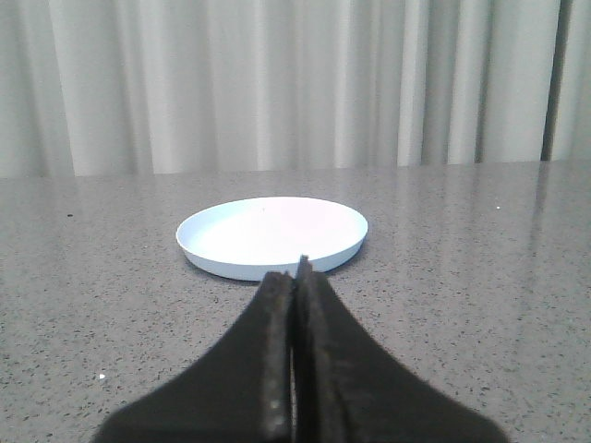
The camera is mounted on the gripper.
Estimate the camera's range to the plate @ (272,235).
0.470m

Estimate the camera's range to point (524,283).
0.359m

Estimate the camera's range to point (434,420).
0.061m

Estimate the camera's range to point (44,323).
0.325m

Estimate the camera's range to point (392,77).
0.739m

